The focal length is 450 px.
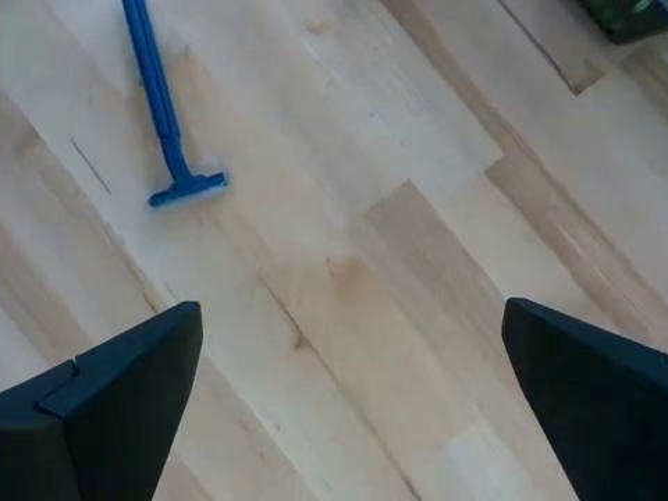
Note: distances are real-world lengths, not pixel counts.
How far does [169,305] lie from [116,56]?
0.430 feet

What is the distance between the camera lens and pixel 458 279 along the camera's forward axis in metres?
0.226

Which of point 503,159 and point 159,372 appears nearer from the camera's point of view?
point 159,372

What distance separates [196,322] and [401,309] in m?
0.141

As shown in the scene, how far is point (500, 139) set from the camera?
0.224 m

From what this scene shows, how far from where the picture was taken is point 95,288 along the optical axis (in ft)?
0.756

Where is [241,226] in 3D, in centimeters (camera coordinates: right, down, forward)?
(-4.7, -1.2, 22.8)

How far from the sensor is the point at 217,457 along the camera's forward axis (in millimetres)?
229

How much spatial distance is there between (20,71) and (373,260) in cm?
20.9

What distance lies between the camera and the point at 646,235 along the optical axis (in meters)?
0.223

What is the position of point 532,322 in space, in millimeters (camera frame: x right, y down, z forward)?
(46, 17, 107)

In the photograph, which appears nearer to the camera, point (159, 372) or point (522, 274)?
point (159, 372)

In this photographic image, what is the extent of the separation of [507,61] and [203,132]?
6.08 inches

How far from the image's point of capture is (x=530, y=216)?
0.736 ft

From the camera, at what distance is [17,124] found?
231mm

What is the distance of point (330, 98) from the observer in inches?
8.92

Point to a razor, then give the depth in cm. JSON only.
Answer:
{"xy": [163, 103], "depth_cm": 21.6}
